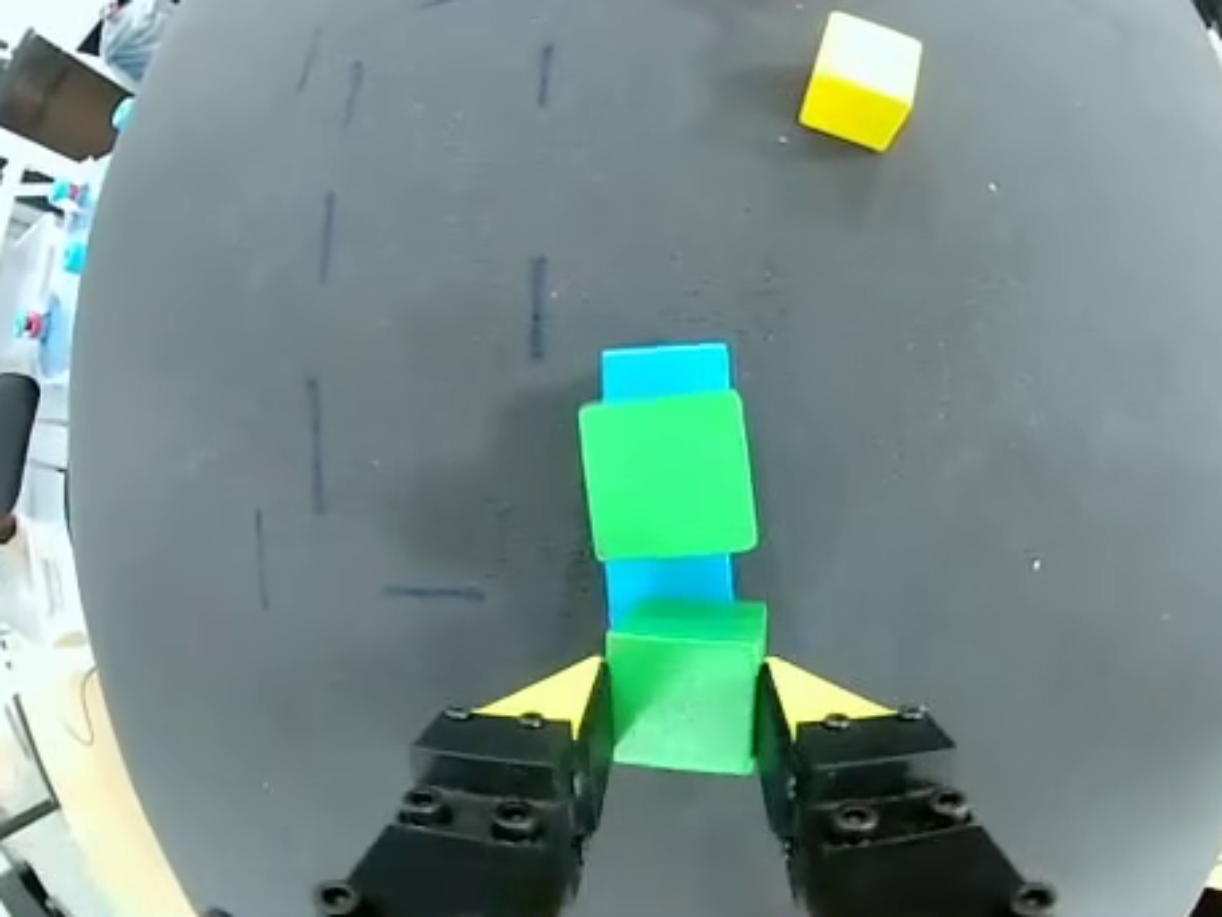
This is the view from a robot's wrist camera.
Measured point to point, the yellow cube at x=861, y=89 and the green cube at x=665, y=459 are 4.8 in apart.
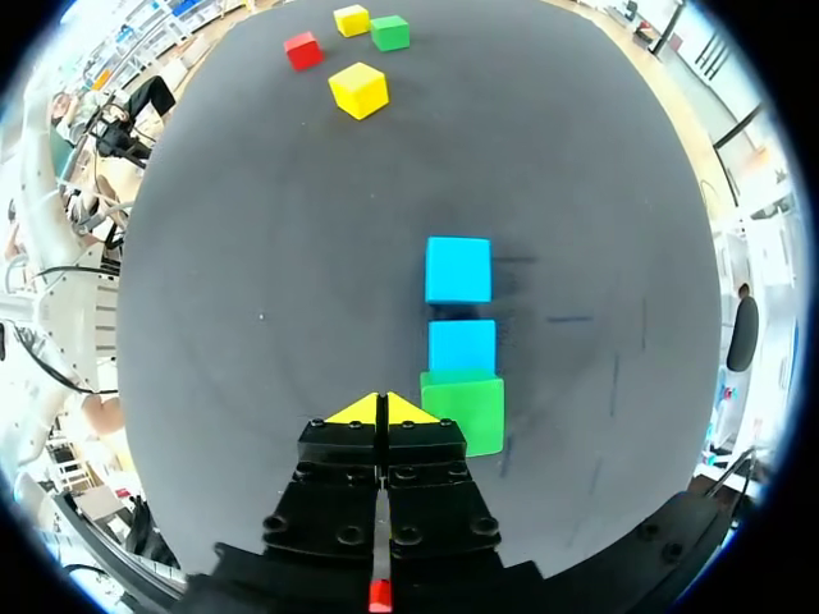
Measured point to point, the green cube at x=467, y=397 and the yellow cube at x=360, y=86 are 7.5 in apart.
